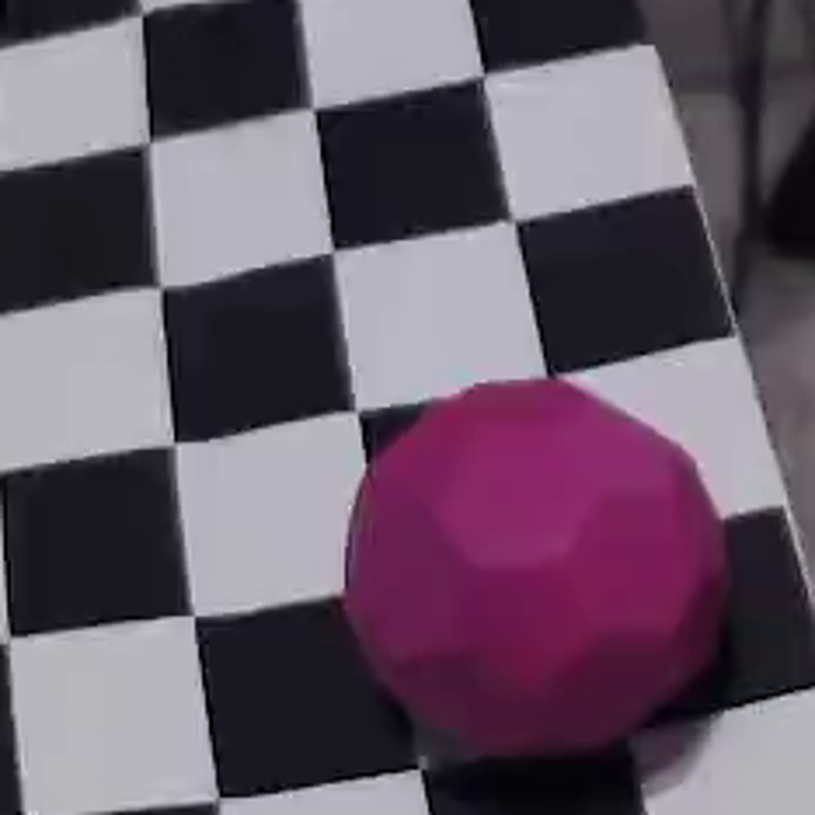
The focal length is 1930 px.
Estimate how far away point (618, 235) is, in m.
0.209
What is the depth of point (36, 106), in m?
0.221
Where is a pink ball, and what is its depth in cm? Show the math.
Location: (538, 559)
Opposite edges: (350, 567), (726, 567)
Span in pixels = 726 − 350 = 376 px
Physical span ≈ 3.2 cm
Depth = focal length × physical span ÷ span in pixels = 1930 × 3.2 ÷ 376 = 16.4 cm
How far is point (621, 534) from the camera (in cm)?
15.5
